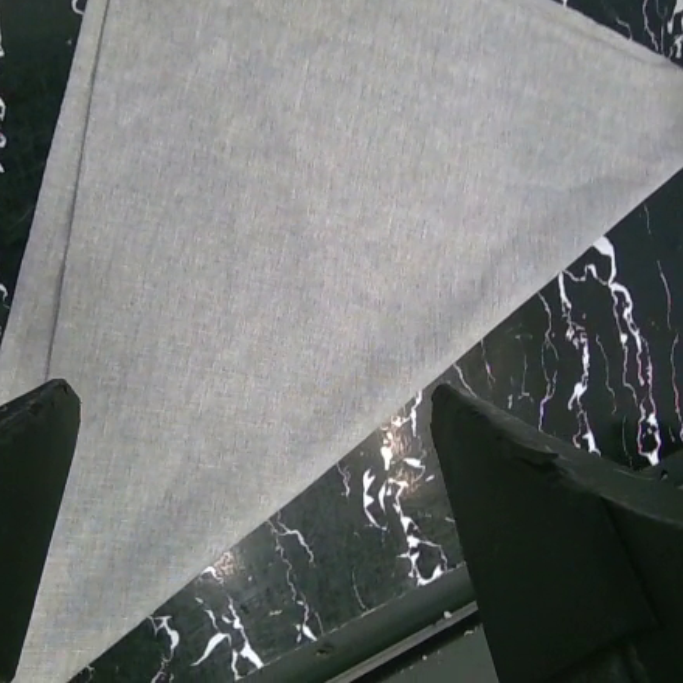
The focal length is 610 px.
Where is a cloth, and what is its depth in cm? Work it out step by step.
Position in the image: (331, 154)
Endpoints: (82, 28), (401, 403)
Size in the image = sqrt((401 - 82)^2 + (403 - 28)^2) = 492 px
Physical size ≈ 26.8 cm
Distance from the camera = focal length * physical size / size in the image = 610 * 26.8 / 492 = 33.2 cm
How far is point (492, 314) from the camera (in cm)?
39.2
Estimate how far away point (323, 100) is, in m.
0.344
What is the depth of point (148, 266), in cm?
30.9
